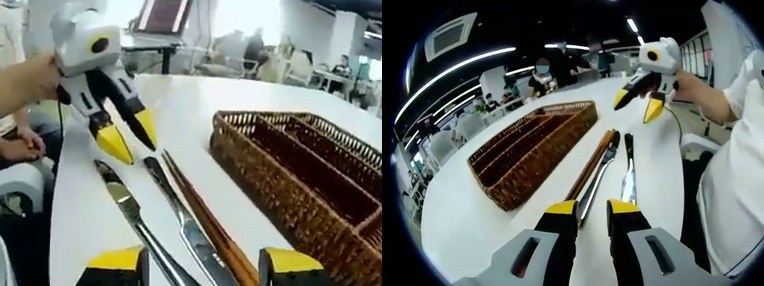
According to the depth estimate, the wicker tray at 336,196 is 23 cm from the camera.
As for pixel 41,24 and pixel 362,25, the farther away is pixel 362,25.
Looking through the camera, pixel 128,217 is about 20 cm away.
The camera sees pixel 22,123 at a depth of 67 cm.
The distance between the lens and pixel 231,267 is 17 cm.
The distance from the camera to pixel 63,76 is 25 cm.
